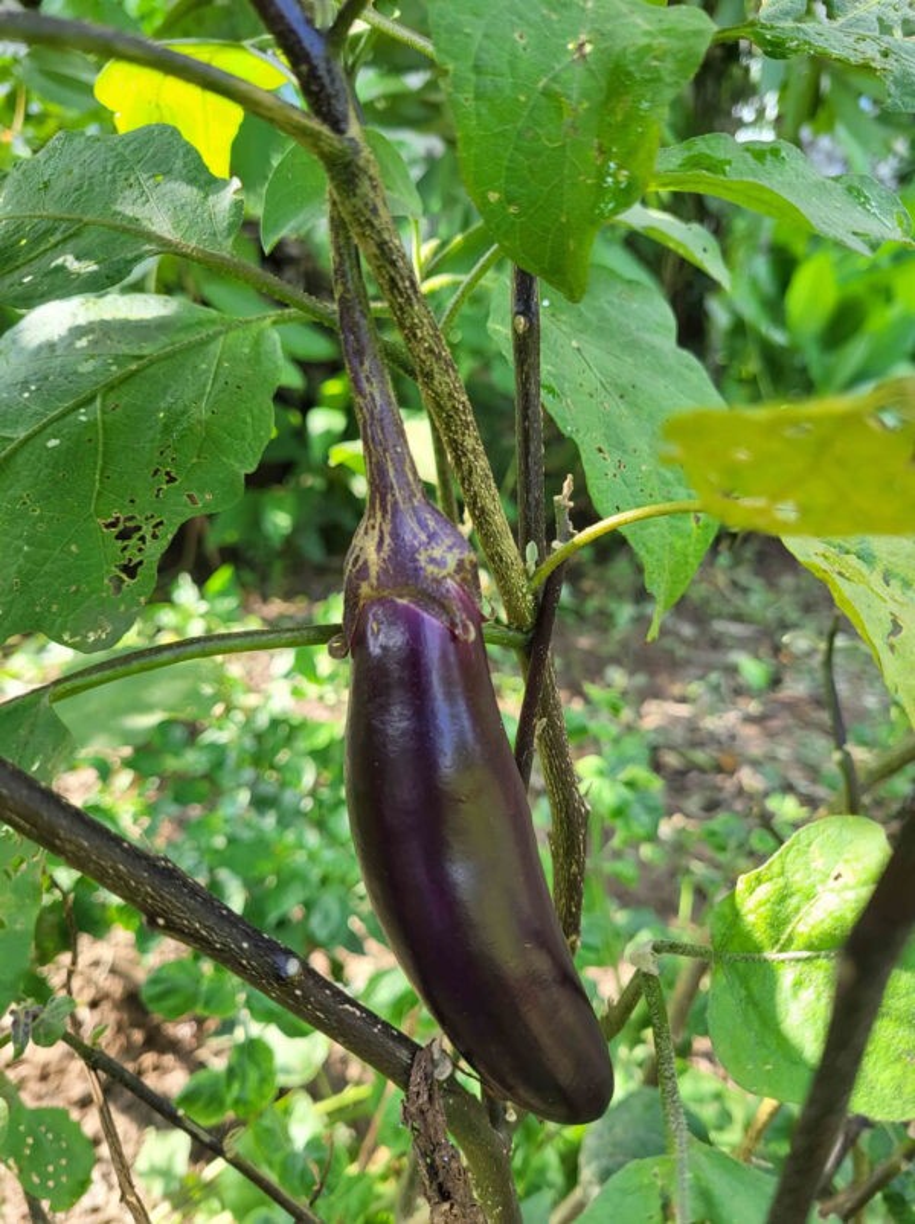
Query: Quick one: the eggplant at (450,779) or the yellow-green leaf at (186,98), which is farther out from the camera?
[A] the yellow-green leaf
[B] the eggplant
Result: [A]
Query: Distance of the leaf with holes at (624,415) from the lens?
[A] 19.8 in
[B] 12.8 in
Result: [A]
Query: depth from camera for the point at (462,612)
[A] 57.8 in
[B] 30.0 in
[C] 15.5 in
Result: [C]
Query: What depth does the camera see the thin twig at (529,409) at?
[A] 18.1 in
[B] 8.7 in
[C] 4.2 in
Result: [A]
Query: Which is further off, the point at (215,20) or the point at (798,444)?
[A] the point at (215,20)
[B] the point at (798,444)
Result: [A]
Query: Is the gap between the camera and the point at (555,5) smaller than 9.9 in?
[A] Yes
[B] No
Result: [B]
